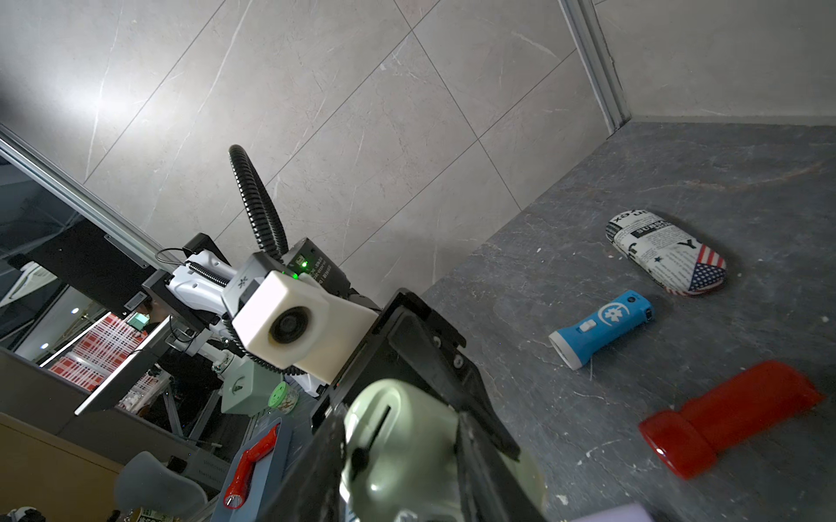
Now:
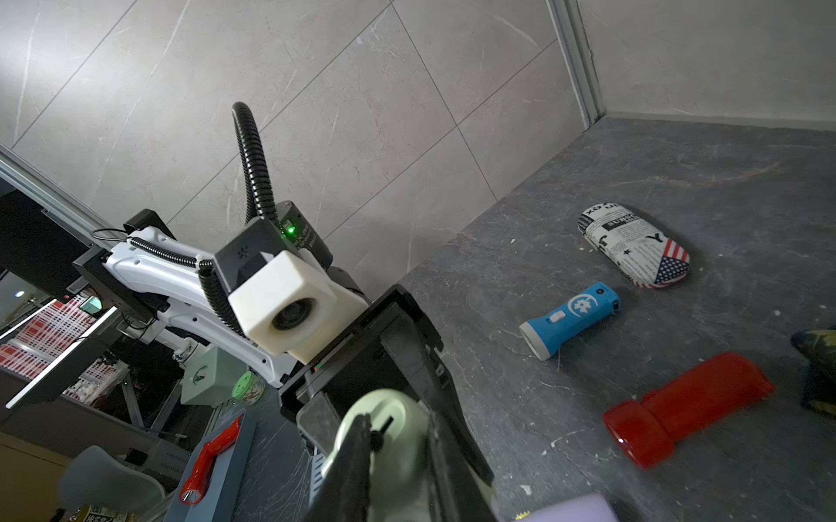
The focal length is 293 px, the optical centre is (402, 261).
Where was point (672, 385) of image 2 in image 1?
[711, 394]
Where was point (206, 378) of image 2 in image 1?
[244, 388]
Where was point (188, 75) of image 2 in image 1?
[230, 110]
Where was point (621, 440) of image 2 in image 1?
[659, 450]
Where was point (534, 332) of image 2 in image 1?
[565, 341]
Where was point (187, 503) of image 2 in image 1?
[230, 507]
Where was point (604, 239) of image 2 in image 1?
[633, 246]
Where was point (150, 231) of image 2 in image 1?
[205, 255]
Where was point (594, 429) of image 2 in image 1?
[630, 439]
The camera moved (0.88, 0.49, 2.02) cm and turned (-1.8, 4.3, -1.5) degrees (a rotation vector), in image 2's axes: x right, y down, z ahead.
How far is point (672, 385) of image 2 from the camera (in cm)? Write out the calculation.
In image 1: (711, 394)
Lens distortion: small, but non-square pixels can throw off triangulation
Depth by eye: about 26.1 cm
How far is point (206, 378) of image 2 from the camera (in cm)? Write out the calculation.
In image 1: (244, 388)
Lens distortion: small
Without the rotation = (244, 388) rotated by (1.8, -4.3, 1.5) degrees = (213, 378)
Disparity in x = 213 - 206 = 7 px, too small to triangulate
Depth by eye: about 82.0 cm
